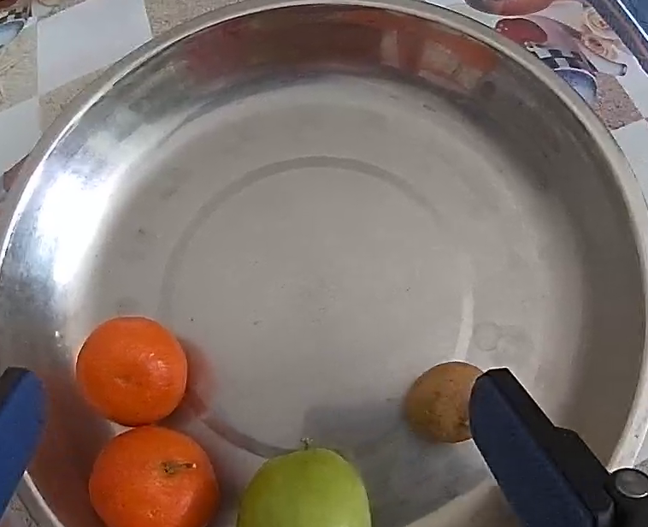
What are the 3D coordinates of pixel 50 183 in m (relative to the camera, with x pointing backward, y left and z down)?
(-0.183, 0.107, -0.030)

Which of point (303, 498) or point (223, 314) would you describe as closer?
point (303, 498)

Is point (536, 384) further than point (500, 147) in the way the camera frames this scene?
No

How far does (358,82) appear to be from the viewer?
0.21 m

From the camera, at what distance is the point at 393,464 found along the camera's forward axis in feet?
0.55

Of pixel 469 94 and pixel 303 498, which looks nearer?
pixel 303 498

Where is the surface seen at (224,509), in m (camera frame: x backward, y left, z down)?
(-0.165, 0.032, 0.085)

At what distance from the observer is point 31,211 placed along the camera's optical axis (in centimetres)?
17.9

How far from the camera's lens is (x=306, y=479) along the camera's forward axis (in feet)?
0.46

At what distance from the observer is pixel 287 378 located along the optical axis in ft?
0.59

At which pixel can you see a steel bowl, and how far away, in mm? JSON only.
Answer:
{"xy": [582, 168], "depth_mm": 172}

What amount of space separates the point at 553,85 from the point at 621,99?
6.4 cm

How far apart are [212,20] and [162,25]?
0.202 ft

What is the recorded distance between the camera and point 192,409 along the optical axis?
0.18 metres

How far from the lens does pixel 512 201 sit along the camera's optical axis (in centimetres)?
19.2

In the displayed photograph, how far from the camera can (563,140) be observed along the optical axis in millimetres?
175

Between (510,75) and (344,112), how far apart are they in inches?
2.79

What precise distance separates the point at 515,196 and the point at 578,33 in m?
0.11
